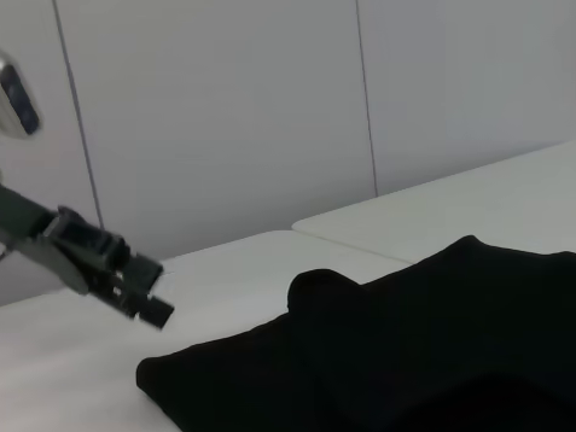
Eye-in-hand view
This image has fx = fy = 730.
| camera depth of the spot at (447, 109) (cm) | 109.0 |
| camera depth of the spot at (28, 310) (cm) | 74.2 |
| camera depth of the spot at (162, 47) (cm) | 89.4 |
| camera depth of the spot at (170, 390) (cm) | 49.9 |
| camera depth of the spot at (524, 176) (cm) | 100.7 |
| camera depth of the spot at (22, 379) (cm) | 58.3 |
